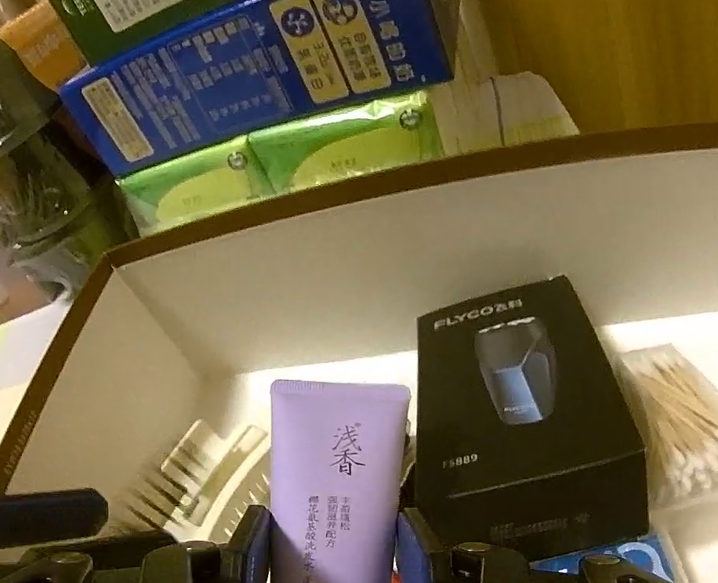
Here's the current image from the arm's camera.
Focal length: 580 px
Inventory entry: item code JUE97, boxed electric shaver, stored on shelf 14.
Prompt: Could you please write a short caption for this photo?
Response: A gripper holds a light purple tube over an open box of personal care items.

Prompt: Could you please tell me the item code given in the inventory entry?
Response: It is JUE97.

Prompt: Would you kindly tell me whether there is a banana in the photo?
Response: No, there isn't.

Prompt: Answer this for the image: the lilac plastic tube at [336, 514] closer to the camera than pixel [607, 373]? Yes or no?
Response: yes

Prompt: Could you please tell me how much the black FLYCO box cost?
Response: I'm sorry, but the photo doesn't show a price, so I can't tell what it cost.

Prompt: How much distance separates the camera from pixel [235, 53]? Use a full sentence.
Response: The camera is separated from pixel [235, 53] by 14.0 inches.

